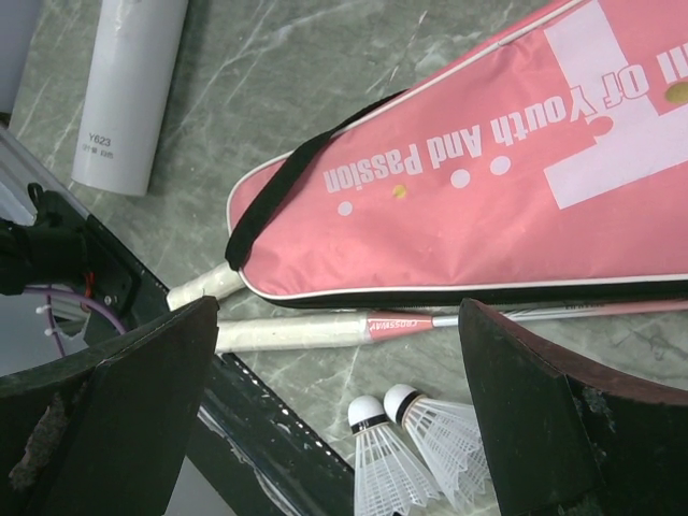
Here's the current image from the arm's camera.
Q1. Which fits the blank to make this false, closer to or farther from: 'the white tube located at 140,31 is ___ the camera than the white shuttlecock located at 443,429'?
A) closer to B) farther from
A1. A) closer to

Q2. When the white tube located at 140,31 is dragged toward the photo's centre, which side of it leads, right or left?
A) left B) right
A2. B) right

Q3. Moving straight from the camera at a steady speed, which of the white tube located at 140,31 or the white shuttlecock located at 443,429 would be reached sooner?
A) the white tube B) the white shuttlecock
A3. B) the white shuttlecock

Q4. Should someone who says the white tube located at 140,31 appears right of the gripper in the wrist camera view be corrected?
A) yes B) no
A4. A) yes

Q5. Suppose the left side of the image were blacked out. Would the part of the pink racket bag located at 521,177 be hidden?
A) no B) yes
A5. A) no

